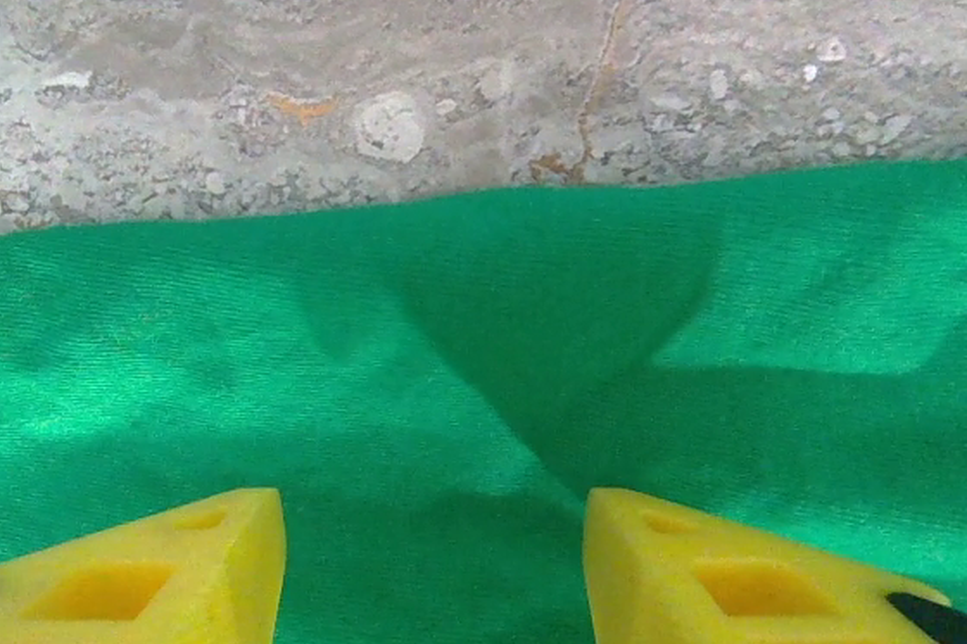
What's the left-right separation from the fingertips to the green cloth at (738,349)? Reply in plain English. Answer: I need to move sideways to line up with the green cloth at (738,349), and the move is 3.8 cm to the right.
vertical distance from gripper axis to the green cloth at (738,349) (gripper frame)? Reply in plain English. Answer: The tool-frame vertical offset from the gripper line to the green cloth at (738,349) comes out to 2.6 cm up.
